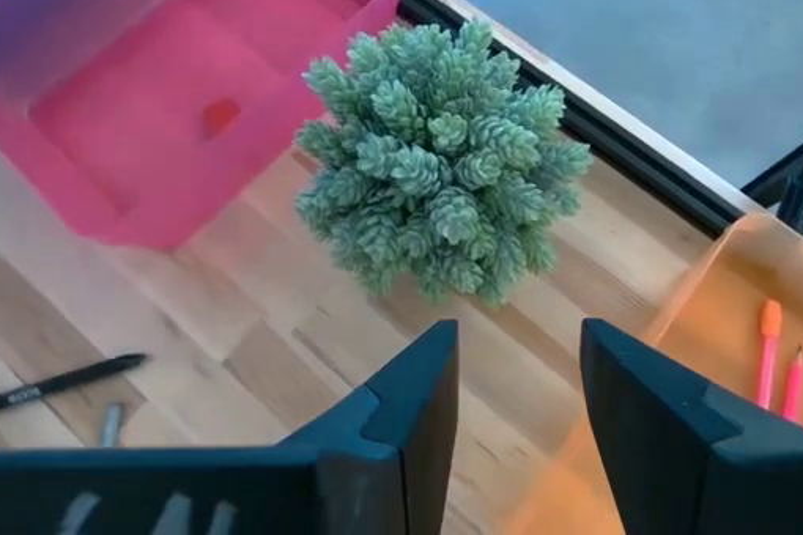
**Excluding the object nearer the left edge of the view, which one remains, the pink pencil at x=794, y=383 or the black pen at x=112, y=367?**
the pink pencil

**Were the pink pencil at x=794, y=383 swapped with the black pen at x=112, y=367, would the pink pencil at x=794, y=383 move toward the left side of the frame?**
yes

